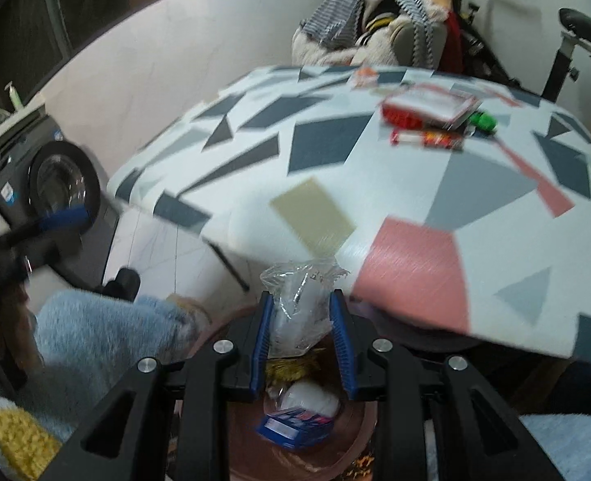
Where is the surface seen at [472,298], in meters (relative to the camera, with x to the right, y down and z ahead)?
(0.115, 0.039, 0.132)

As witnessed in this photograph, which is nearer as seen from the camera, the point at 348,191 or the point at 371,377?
the point at 371,377

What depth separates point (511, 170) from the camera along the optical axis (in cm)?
18.7

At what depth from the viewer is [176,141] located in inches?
16.60

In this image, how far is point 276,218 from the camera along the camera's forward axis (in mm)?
219

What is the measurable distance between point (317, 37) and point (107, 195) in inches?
56.02

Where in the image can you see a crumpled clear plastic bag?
(301, 276)

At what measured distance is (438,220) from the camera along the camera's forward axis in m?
0.17

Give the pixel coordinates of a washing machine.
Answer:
[59,179]

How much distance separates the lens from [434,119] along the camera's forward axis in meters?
0.22

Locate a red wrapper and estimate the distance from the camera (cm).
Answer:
(426, 139), 23.2 cm

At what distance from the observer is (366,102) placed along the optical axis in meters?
0.34

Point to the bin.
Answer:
(355, 441)

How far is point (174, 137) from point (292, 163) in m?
0.33

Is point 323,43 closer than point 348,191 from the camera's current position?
No

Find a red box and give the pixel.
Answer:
(428, 107)

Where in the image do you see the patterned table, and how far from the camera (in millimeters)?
(383, 203), 200 millimeters

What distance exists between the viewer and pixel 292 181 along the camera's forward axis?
0.25 meters

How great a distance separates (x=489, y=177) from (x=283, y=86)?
46.5cm

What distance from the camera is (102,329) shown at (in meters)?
0.29

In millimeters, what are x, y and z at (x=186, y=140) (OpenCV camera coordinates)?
(-201, -183, 408)

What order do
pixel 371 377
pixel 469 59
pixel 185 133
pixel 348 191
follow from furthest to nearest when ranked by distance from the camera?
pixel 469 59 → pixel 185 133 → pixel 348 191 → pixel 371 377

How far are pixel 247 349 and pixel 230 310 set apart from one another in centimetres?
71.3
